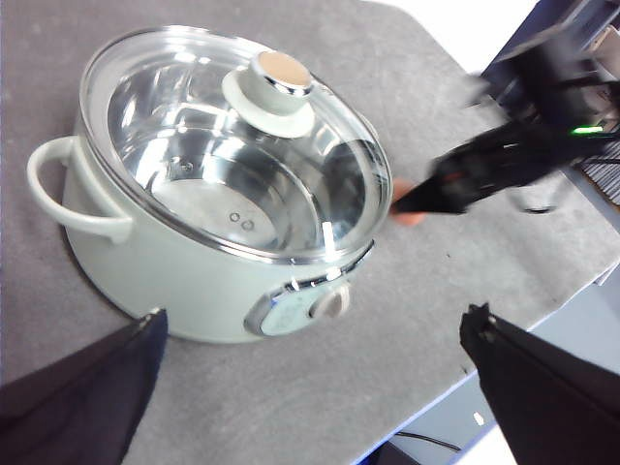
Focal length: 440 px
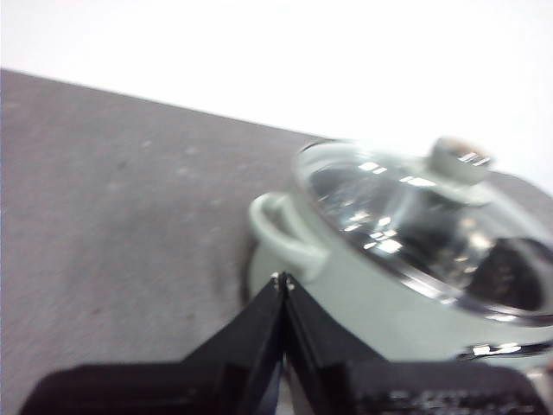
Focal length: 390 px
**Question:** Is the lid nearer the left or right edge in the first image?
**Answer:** Left

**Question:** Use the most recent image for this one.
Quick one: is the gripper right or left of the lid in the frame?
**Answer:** Left

